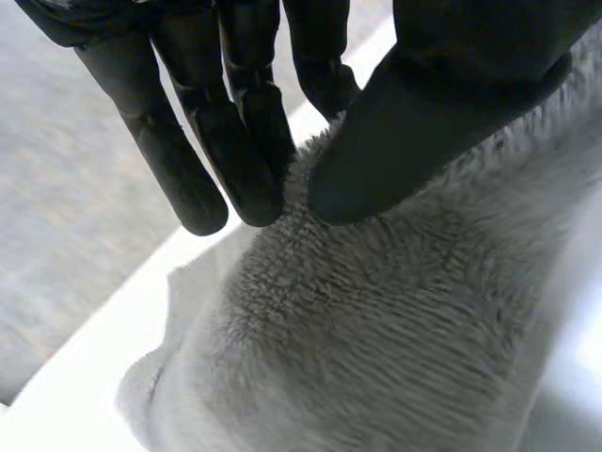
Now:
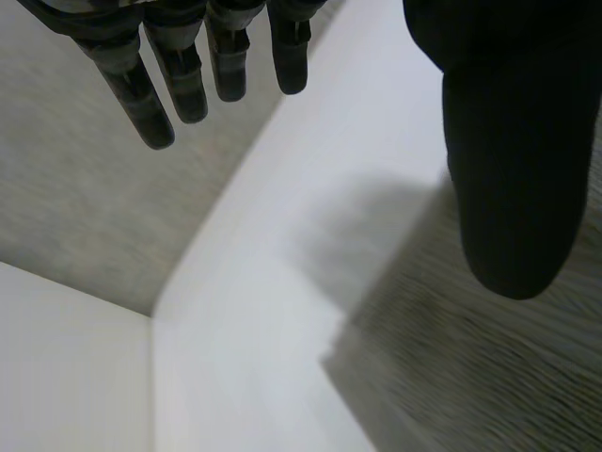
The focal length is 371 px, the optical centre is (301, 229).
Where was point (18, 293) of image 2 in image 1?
out of view
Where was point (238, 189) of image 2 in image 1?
[134, 286]
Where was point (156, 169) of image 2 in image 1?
[58, 254]
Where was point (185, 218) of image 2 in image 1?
[77, 305]
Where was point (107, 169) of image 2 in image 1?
[5, 248]
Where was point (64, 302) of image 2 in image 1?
out of view
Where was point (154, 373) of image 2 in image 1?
out of view
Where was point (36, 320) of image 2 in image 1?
out of view
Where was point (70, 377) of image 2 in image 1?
out of view
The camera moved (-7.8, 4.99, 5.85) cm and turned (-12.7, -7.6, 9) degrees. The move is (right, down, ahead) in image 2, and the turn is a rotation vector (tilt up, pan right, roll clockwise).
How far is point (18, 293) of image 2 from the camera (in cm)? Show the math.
In image 1: out of view, so can't triangulate
Estimated depth ≈ 45.2 cm
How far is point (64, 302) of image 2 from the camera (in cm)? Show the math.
In image 1: out of view, so can't triangulate
Estimated depth ≈ 48.8 cm
